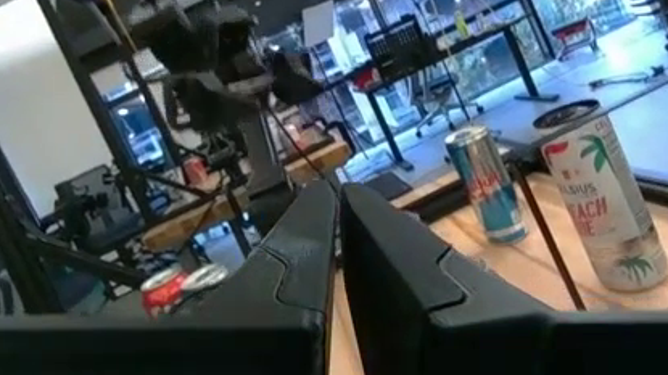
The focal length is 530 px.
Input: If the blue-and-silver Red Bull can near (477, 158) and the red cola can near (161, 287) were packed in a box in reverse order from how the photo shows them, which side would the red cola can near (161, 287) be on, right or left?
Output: Right.
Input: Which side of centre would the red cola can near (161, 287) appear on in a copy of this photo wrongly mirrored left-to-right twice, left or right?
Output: Left.
